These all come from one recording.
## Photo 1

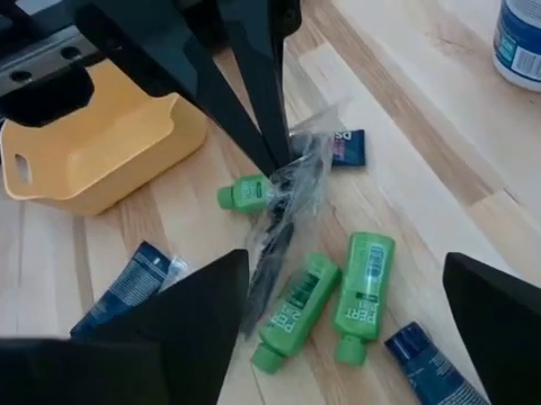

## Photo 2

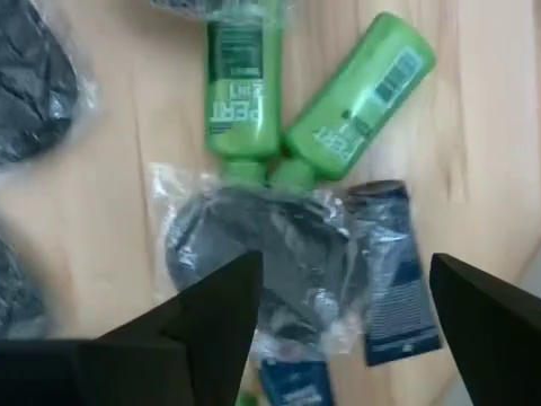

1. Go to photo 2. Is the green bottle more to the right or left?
Right.
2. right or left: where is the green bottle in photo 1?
Right.
